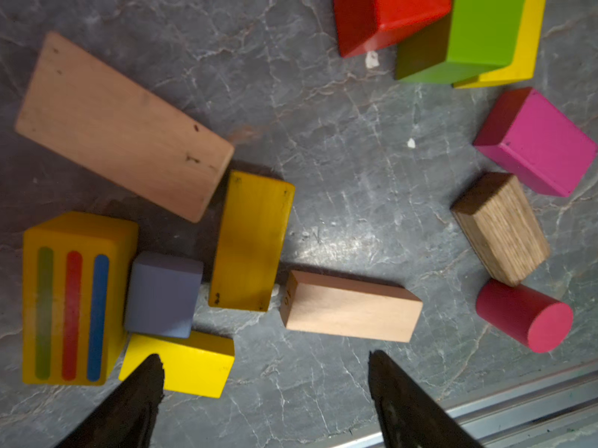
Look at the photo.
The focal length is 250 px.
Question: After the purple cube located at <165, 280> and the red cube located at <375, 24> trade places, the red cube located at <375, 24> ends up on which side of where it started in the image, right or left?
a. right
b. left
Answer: b

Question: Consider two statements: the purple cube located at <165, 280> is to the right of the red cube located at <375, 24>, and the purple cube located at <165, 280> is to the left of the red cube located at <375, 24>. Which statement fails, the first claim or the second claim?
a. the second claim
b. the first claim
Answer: b

